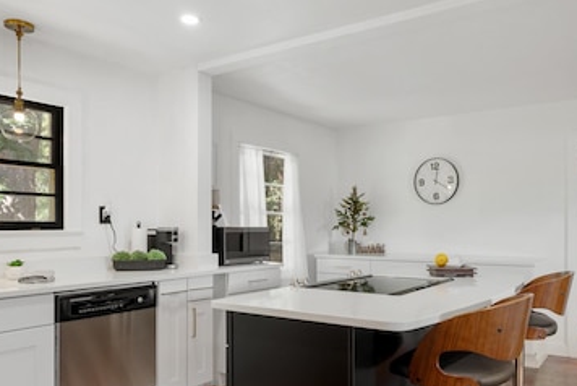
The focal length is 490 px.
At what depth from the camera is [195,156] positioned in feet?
12.9

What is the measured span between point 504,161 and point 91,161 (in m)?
3.83

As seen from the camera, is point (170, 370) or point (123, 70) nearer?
point (170, 370)

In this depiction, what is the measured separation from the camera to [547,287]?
2.47 metres

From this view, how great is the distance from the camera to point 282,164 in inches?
213

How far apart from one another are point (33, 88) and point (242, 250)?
186cm

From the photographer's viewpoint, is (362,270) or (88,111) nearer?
(88,111)

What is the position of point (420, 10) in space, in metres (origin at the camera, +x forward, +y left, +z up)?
(2.78, -0.76, 1.02)

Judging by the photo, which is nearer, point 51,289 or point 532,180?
point 51,289

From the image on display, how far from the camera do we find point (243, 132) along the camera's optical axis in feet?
16.2

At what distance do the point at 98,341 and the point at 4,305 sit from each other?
557 millimetres

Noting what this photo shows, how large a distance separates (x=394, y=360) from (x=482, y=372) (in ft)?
1.19

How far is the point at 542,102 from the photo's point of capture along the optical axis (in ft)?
15.3

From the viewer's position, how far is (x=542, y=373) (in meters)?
3.82

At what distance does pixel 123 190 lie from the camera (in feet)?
12.9

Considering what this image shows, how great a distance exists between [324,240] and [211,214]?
219 cm

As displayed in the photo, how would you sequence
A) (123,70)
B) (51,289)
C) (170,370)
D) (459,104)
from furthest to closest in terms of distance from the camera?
(459,104)
(123,70)
(170,370)
(51,289)

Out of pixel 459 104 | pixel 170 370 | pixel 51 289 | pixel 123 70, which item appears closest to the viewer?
pixel 51 289

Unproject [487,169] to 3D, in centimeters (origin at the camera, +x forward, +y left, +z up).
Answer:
(502, -211, 25)

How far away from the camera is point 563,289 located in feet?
8.35

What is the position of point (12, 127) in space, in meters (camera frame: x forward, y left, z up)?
(3.44, 1.77, 0.41)

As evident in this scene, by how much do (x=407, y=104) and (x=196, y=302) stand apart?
284 centimetres

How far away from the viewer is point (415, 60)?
143 inches
